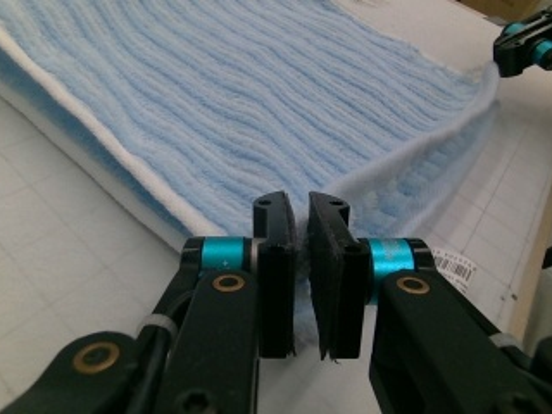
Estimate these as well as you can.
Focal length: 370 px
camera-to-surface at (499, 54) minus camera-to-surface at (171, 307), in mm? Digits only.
192

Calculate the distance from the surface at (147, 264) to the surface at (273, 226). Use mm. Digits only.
57

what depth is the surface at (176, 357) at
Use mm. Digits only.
52

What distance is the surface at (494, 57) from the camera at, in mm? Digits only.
268

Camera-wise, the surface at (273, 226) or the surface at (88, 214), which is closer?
surface at (273, 226)

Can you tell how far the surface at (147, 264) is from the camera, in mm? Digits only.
125

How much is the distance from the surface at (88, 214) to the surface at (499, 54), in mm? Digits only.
277

